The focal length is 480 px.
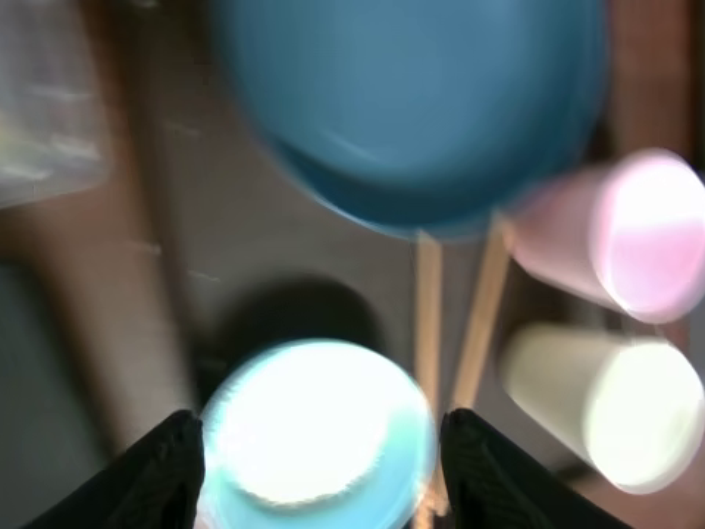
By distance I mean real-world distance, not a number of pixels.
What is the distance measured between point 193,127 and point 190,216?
0.047 m

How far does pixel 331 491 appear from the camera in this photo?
0.284 metres

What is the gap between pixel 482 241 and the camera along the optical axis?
1.032 ft

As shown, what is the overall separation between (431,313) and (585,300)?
0.396ft

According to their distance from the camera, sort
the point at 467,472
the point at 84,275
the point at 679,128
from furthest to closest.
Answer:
the point at 679,128 > the point at 84,275 > the point at 467,472

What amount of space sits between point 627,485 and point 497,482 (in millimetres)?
241

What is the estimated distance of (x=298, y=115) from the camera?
0.845 feet

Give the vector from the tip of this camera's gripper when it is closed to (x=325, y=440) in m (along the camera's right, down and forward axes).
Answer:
(-0.008, 0.069, 0.184)

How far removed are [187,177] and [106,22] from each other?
0.084 metres

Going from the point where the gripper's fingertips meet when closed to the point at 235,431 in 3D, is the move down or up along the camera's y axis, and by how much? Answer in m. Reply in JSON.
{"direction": "down", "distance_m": 0.058}

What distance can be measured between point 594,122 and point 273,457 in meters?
0.297

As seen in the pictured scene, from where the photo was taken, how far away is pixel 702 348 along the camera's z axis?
0.376 meters

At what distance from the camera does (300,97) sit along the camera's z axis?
0.845 ft

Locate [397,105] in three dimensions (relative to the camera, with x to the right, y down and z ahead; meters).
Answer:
(0.026, -0.094, 0.283)

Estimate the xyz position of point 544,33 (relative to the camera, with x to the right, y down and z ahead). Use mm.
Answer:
(111, -134, 284)

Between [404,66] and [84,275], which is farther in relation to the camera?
[404,66]

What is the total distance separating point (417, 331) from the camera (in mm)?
306

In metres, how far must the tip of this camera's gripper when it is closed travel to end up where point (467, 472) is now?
0.030

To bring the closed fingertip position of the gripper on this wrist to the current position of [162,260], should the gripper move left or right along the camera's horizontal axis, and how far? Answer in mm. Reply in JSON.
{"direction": "left", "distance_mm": 95}

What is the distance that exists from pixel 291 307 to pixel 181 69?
142mm

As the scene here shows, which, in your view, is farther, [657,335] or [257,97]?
[657,335]

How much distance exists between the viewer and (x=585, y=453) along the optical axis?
0.257m

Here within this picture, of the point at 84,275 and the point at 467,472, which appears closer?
the point at 467,472

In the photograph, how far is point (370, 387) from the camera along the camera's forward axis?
0.903 ft

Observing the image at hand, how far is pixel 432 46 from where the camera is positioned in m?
0.285

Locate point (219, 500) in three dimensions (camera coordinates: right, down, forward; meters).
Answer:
(-0.068, 0.121, 0.239)

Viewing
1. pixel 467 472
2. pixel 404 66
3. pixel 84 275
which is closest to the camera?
pixel 467 472
